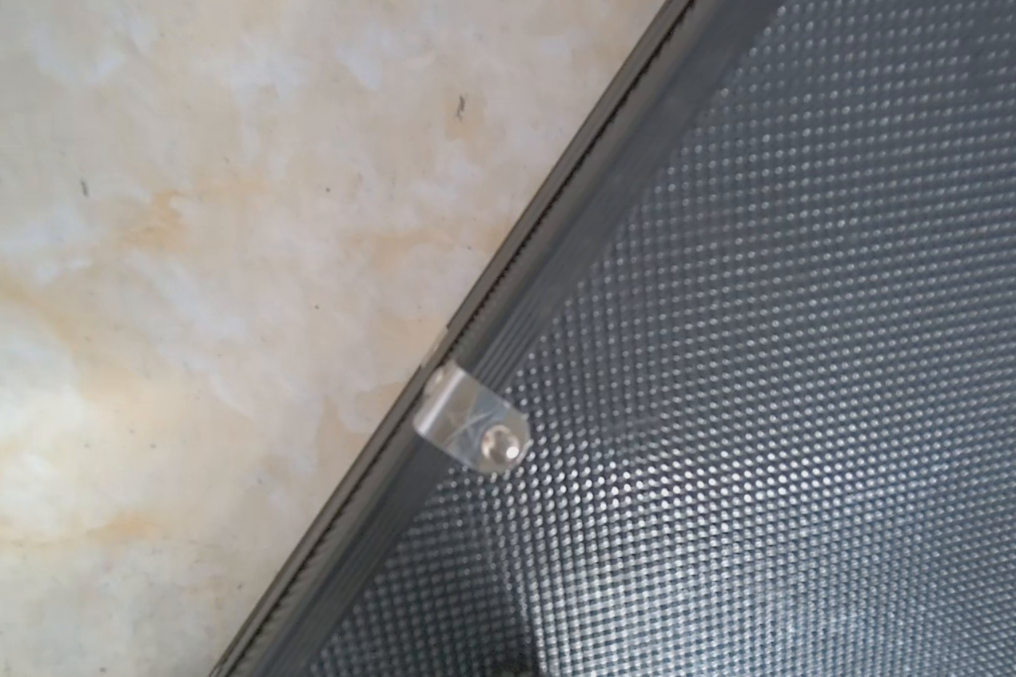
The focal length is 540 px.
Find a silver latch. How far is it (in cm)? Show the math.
Pixel: (467, 419)
Edge pixels: (424, 389), (521, 461)
Span in the image = sqrt((521 - 424)^2 + (461 - 389)^2) = 121 px
Actual span ≈ 2.0 cm
Distance from the camera = focal length * actual span / span in the image = 540 * 2.0 / 121 = 8.9 cm
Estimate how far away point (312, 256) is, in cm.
12.6
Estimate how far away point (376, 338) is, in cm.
13.2
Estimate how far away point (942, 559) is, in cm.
11.3
